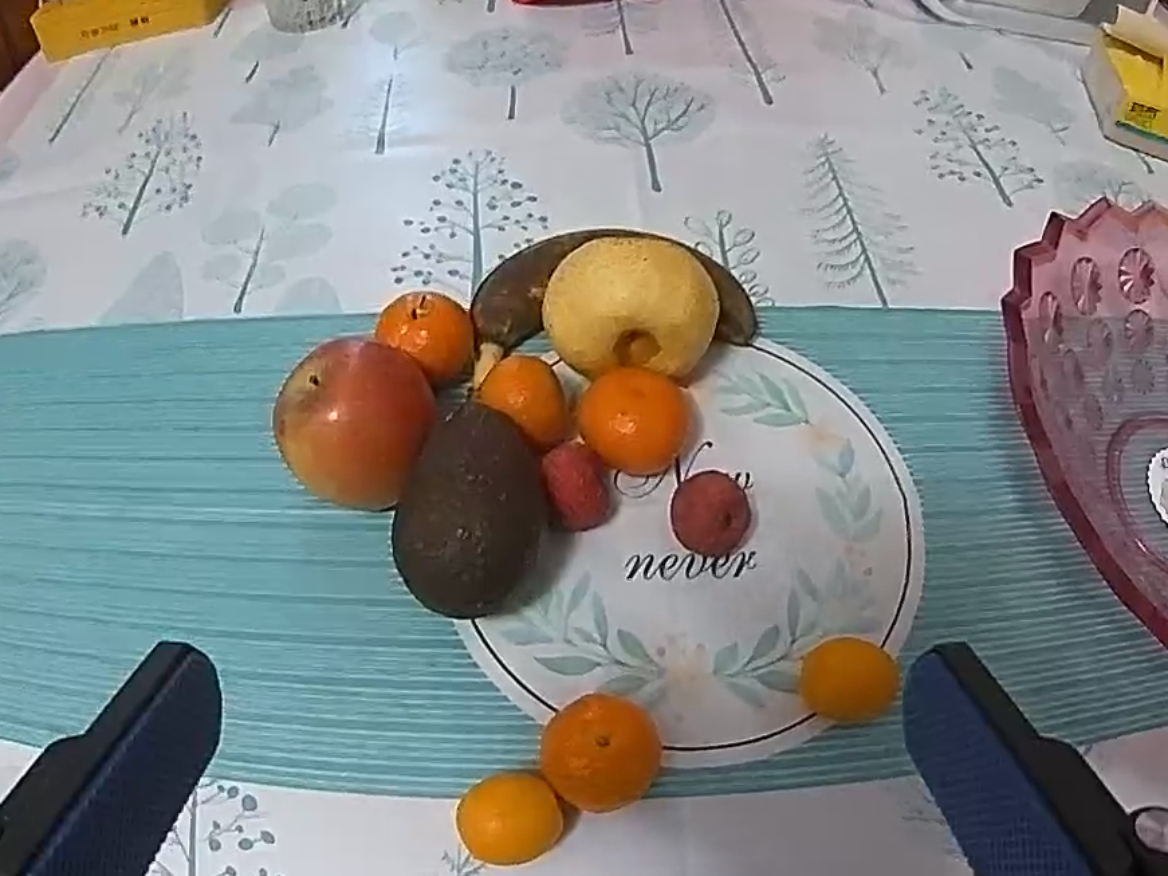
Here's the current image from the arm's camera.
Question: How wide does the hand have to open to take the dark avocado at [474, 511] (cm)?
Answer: Roughly 5.2 centimeters.

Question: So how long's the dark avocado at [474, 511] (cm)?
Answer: Roughly 7.4 centimeters.

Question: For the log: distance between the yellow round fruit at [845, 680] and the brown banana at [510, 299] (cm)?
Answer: Roughly 21.6 centimeters.

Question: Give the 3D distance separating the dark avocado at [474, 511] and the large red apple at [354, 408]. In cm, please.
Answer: Roughly 6.3 centimeters.

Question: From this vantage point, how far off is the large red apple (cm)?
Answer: Roughly 30.3 centimeters.

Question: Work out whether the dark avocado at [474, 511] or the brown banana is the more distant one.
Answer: The brown banana.

